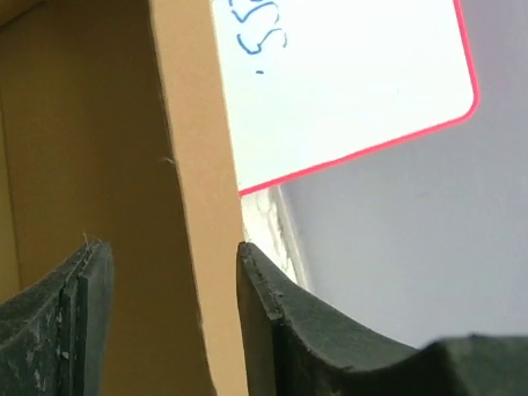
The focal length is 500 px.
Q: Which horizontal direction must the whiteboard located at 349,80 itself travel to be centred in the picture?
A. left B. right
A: A
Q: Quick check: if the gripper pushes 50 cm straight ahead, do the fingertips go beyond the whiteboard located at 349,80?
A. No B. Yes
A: B
